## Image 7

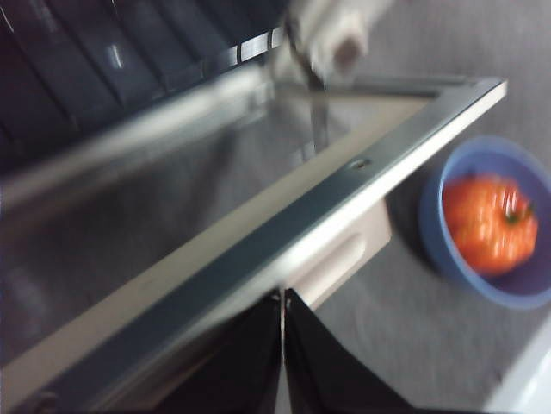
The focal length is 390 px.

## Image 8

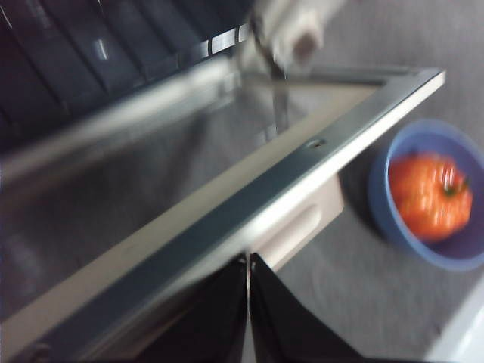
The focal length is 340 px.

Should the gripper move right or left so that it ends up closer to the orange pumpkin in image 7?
Right.
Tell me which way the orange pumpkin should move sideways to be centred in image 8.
Left.
